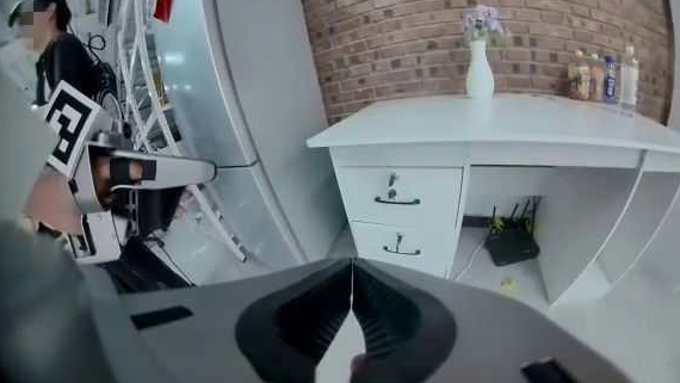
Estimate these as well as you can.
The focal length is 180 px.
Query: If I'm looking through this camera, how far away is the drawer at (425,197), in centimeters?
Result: About 41.4 centimeters
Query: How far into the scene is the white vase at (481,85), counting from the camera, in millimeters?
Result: About 534 millimeters
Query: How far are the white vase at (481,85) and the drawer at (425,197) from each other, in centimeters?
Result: About 47.7 centimeters
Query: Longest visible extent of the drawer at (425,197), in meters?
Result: About 0.304 meters
